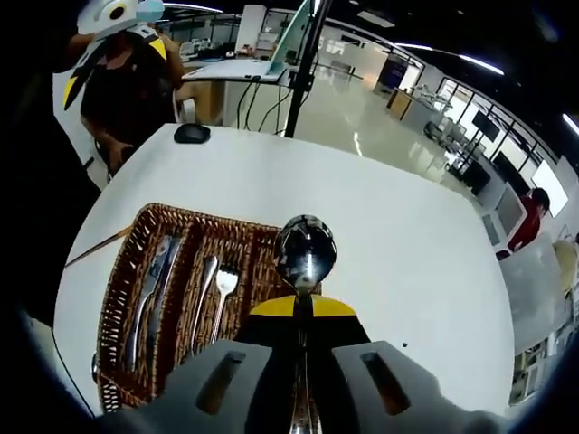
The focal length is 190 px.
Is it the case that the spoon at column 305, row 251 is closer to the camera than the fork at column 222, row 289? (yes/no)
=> Yes.
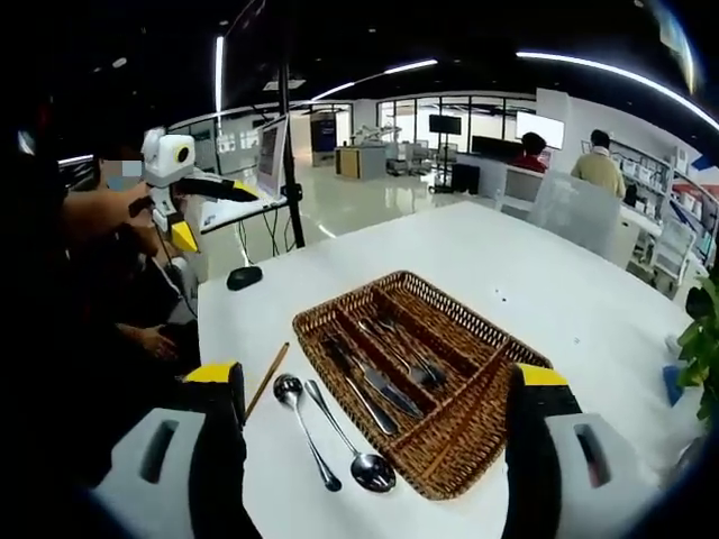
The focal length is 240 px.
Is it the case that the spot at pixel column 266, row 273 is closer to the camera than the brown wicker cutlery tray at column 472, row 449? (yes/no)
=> No.
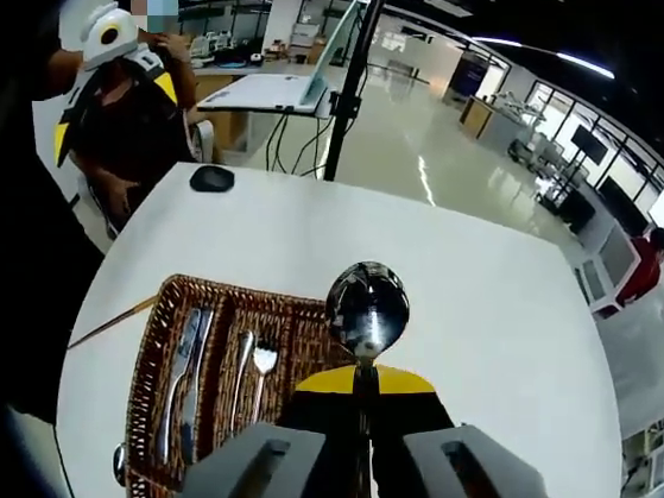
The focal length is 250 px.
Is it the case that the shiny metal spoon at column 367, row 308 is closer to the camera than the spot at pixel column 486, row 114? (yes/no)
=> Yes.
